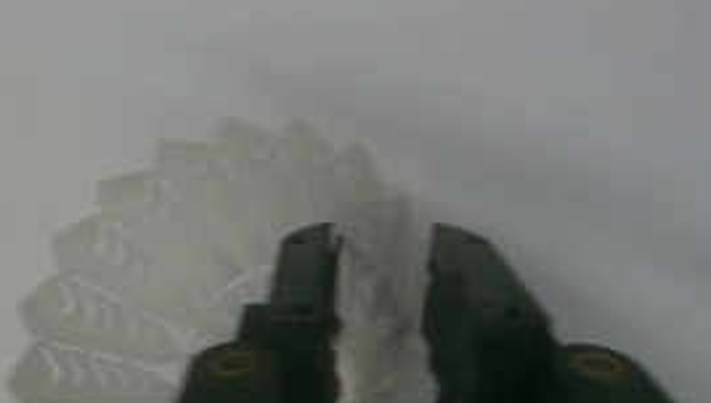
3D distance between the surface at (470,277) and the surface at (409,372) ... 7 centimetres.
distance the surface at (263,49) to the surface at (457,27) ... 6 centimetres.
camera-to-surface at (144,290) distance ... 17 centimetres.
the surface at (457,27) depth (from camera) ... 20 centimetres.
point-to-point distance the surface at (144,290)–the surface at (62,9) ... 11 centimetres.
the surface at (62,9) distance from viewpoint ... 21 centimetres.
